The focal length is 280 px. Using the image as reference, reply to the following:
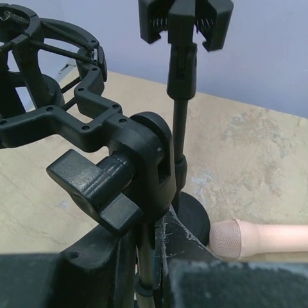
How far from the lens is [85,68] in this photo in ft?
0.391

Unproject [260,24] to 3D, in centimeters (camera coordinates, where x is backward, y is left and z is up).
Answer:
(-47.0, -18.4, 22.4)

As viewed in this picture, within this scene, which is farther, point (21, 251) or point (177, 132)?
point (21, 251)

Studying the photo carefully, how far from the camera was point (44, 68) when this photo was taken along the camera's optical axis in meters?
0.611

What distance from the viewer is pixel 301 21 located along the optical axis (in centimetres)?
44.4

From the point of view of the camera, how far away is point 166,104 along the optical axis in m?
0.561

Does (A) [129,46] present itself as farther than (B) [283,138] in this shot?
Yes

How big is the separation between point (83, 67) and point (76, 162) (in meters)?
0.057

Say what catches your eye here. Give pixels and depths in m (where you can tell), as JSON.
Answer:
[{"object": "clip stand", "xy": [181, 77], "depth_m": 0.190}, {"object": "shock-mount stand", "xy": [2, 115]}]

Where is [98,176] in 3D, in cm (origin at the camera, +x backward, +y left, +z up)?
(-7.8, 1.6, -0.6)

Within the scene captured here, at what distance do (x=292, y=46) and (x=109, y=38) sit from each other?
14.68 inches

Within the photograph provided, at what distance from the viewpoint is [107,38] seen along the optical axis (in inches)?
24.04

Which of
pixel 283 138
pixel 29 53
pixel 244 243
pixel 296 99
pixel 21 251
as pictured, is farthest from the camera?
pixel 296 99

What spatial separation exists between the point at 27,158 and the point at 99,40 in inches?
12.51

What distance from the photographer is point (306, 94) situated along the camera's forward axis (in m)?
0.524

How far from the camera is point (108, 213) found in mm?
79

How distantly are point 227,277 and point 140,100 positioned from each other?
0.553m

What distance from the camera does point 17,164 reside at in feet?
1.498
